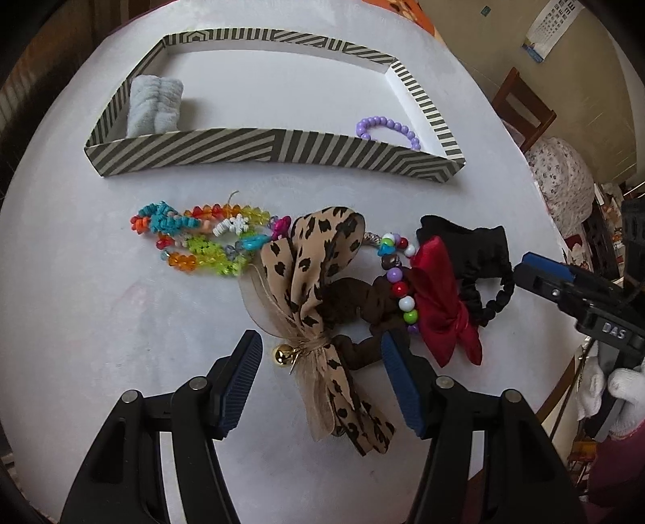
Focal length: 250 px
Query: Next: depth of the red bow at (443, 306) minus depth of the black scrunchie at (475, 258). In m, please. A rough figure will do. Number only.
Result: -0.02
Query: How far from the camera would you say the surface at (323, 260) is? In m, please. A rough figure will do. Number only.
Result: 0.12
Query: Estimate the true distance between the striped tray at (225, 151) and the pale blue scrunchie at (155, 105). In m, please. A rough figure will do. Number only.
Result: 0.07
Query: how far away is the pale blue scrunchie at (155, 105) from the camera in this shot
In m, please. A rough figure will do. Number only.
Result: 0.12
